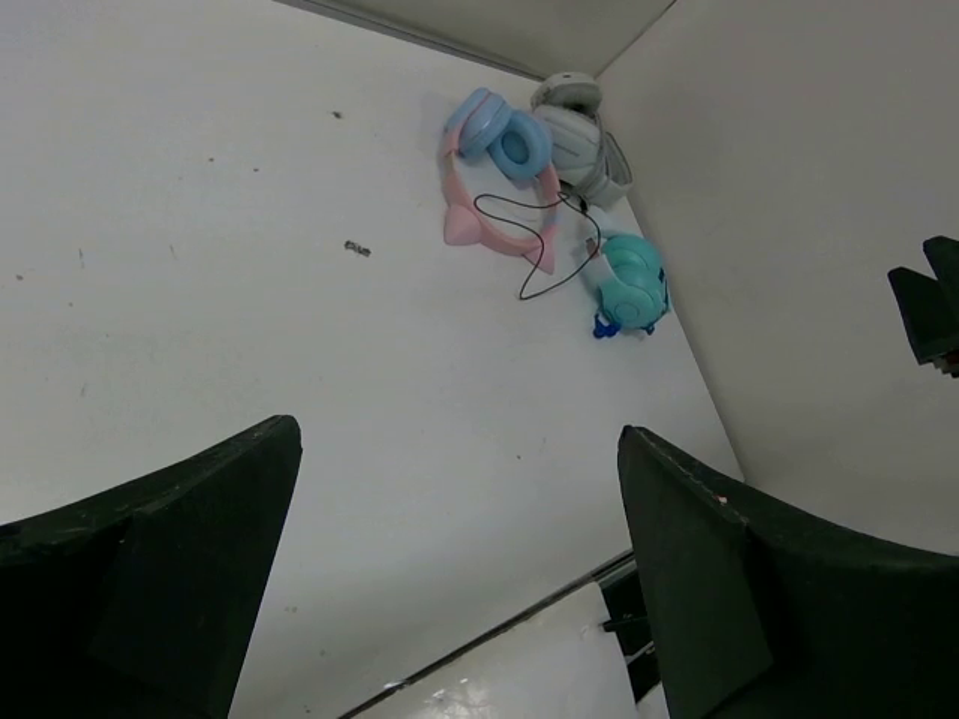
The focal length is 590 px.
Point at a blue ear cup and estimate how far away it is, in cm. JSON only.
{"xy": [634, 295], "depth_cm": 76.9}
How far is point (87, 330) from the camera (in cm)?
41.5
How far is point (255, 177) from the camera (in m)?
0.55
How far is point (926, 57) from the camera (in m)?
0.69
